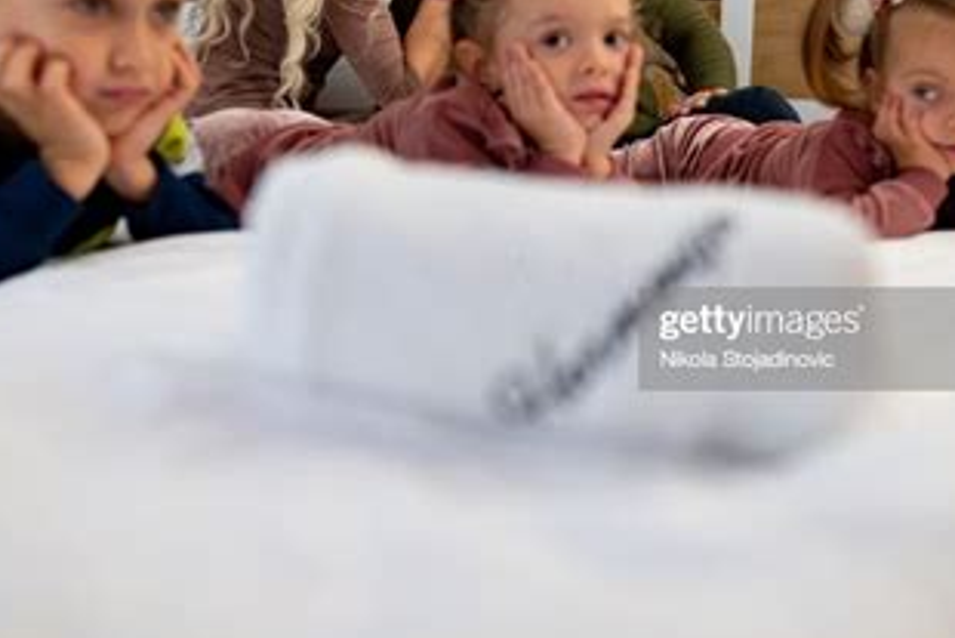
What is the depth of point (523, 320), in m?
0.436
